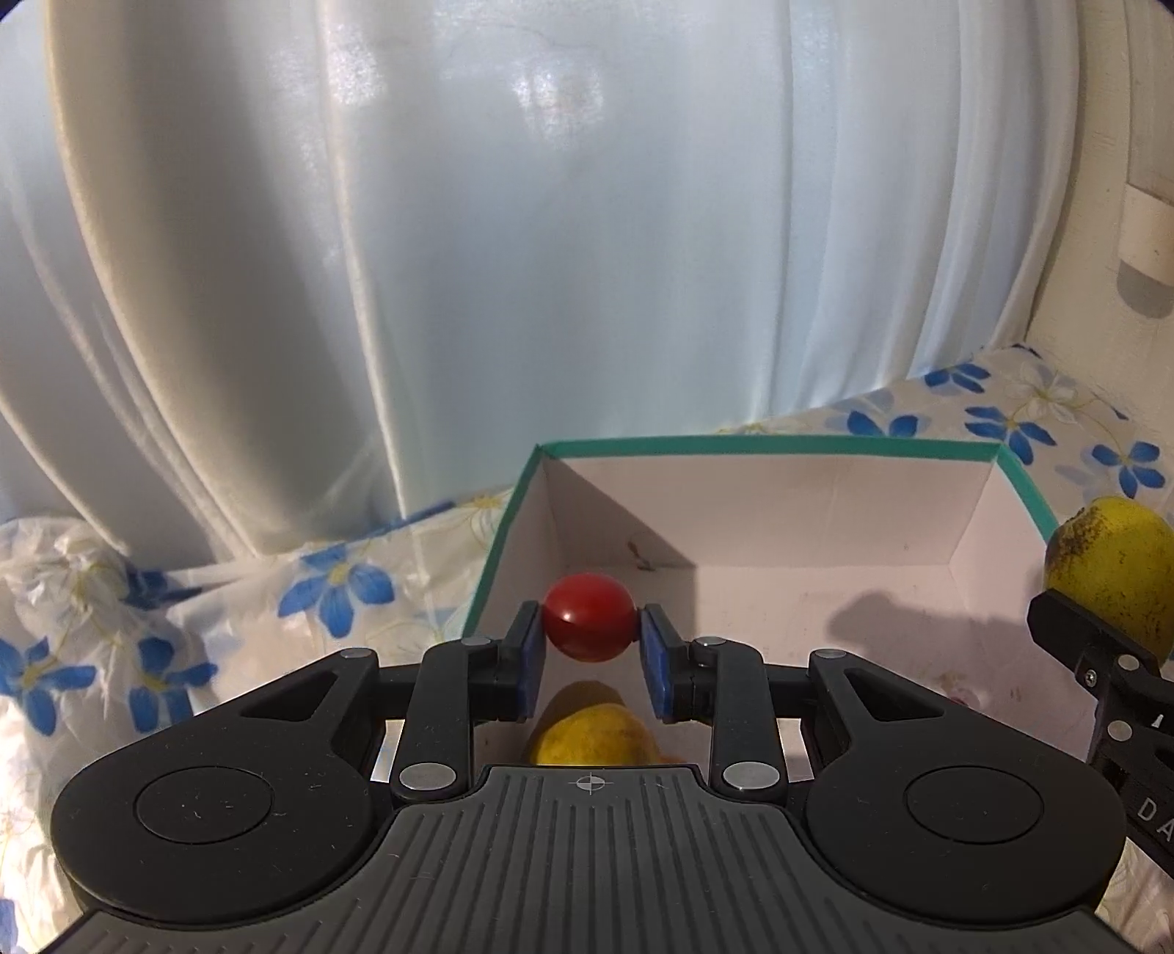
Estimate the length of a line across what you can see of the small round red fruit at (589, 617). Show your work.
Physical span ~ 2.3 cm
Endpoints: (589, 572), (589, 662)
Span in pixels = 662 - 572 = 90 px
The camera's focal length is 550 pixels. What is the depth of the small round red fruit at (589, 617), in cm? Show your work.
Depth = focal length * physical span / span in pixels = 550 * 2.3 / 90 = 14.1 cm
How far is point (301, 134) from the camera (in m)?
0.23
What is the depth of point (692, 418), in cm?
45.4
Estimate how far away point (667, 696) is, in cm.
9.9
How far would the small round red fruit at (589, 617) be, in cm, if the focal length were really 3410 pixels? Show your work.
Depth = focal length * physical span / span in pixels = 3410 * 2.3 / 90 = 87.1 cm
